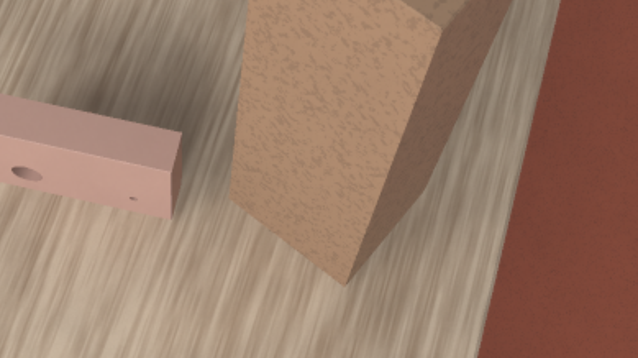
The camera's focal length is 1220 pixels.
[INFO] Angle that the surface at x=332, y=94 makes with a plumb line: 0°
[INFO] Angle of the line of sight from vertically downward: 25°
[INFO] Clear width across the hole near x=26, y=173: 1.6 cm
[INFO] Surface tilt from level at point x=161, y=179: 89°
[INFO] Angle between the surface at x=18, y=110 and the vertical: 90°
